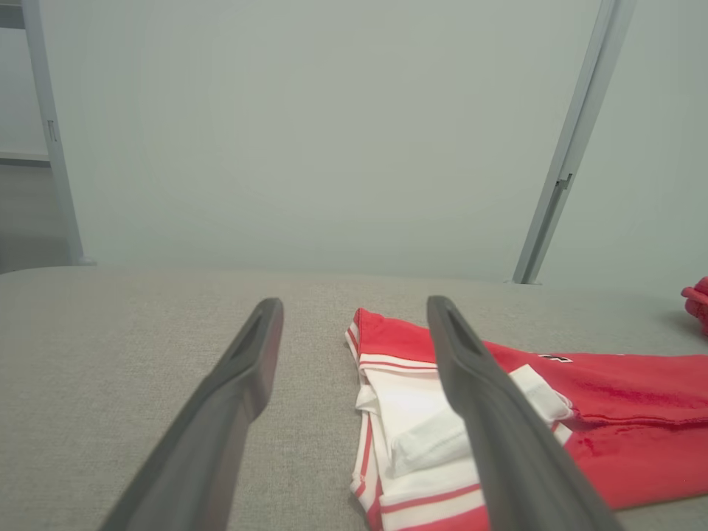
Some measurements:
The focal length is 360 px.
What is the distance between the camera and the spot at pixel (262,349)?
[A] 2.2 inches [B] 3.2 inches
B
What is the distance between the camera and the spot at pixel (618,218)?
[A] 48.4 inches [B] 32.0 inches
B
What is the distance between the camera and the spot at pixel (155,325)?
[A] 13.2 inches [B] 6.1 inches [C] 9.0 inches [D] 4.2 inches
A
